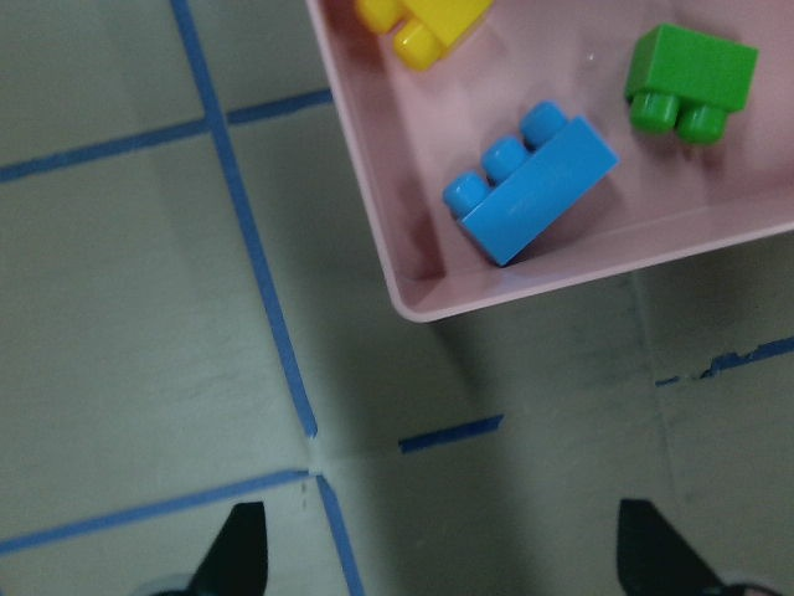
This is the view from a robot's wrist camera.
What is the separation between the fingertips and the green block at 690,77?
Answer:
Roughly 30.2 cm.
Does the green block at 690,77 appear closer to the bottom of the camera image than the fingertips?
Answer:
No.
